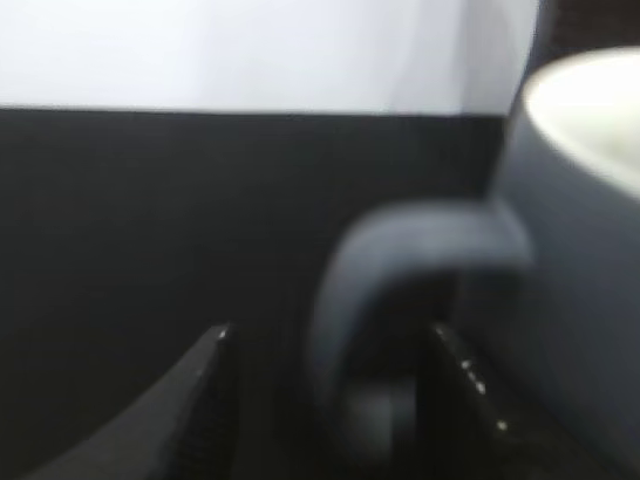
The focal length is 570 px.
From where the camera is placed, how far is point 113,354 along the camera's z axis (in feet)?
0.509

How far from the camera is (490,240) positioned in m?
0.094

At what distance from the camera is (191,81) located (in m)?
0.304

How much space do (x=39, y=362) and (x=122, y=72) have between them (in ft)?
0.641

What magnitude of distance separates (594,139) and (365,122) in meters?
0.183

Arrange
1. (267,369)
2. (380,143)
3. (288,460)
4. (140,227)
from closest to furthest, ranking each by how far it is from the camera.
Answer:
(288,460) → (267,369) → (140,227) → (380,143)

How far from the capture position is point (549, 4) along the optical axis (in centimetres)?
19.3

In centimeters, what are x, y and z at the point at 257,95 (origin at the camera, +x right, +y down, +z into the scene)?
(-3.4, -7.8, 30.6)

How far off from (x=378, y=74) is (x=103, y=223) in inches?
6.34

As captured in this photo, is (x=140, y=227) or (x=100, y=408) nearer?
(x=100, y=408)

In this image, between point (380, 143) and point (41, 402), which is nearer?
point (41, 402)

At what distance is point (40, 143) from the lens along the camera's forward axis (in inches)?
10.68

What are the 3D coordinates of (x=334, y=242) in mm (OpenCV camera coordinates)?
(5, 1, 200)

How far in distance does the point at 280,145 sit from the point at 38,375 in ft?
0.503

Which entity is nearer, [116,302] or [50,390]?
[50,390]

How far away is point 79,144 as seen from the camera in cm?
27.0

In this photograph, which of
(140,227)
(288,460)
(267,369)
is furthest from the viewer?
(140,227)

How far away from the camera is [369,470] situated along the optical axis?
5.10 inches

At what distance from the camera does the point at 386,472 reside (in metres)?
0.129

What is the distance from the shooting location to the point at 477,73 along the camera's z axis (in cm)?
29.6

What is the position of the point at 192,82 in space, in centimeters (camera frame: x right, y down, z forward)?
(-6.8, -8.4, 30.5)

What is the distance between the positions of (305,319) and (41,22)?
0.229 m

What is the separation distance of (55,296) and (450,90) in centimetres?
21.7
